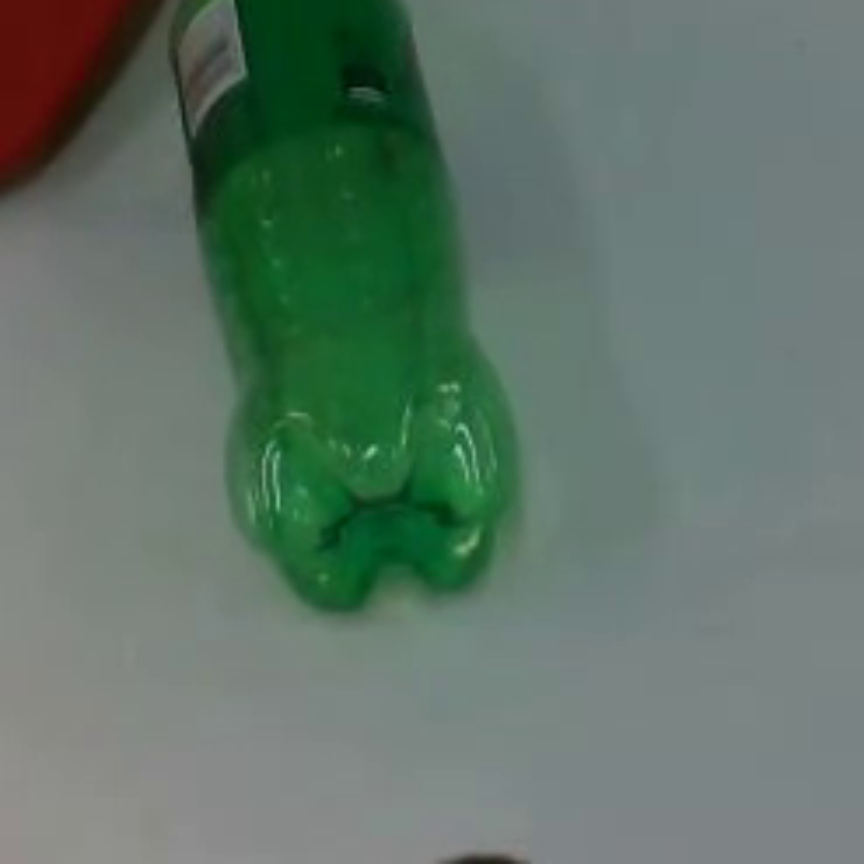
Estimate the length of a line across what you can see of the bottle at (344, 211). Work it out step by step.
Actual span: about 5.7 cm
Edge pixels: (202, 231), (448, 198)
Span in the image = sqrt((448 - 202)^2 + (231 - 198)^2) = 248 px
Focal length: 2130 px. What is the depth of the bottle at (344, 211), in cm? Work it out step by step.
Distance from the camera = focal length * actual span / span in the image = 2130 * 5.7 / 248 = 49.0 cm
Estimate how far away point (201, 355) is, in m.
0.524
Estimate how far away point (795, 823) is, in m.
0.440
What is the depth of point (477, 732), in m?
0.455
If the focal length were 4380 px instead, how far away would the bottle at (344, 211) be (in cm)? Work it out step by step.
Distance from the camera = focal length * actual span / span in the image = 4380 * 5.7 / 248 = 100.7 cm
